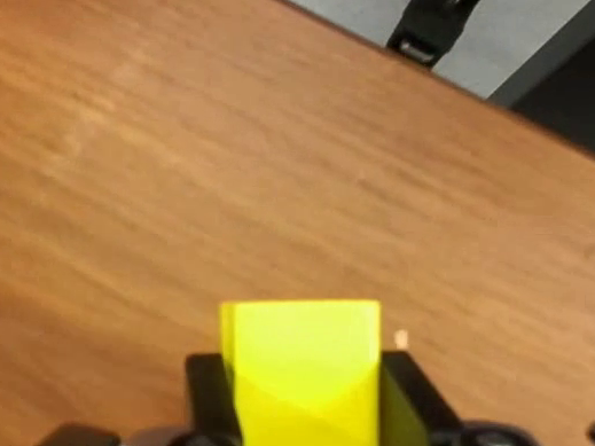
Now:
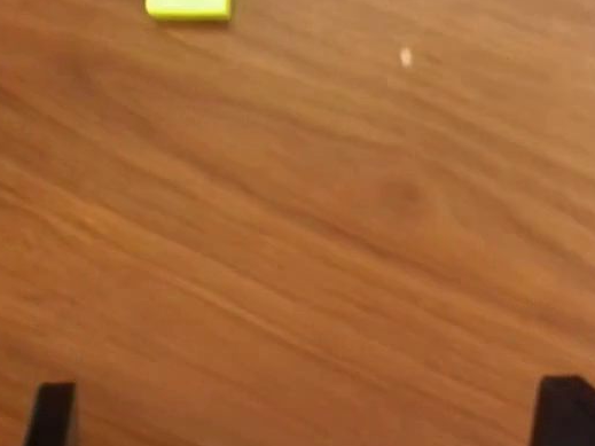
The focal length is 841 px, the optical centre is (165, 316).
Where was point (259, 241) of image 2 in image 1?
out of view
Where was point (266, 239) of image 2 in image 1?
out of view
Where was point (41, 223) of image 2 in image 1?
out of view
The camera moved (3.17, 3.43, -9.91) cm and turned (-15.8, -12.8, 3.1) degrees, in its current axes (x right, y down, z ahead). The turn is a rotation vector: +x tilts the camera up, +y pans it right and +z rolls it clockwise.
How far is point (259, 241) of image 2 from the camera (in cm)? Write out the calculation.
Match in image 1: out of view, so can't triangulate
Depth by eye ≈ 33.5 cm
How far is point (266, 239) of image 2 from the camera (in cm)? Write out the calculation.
Match in image 1: out of view, so can't triangulate
Depth by eye ≈ 33.4 cm
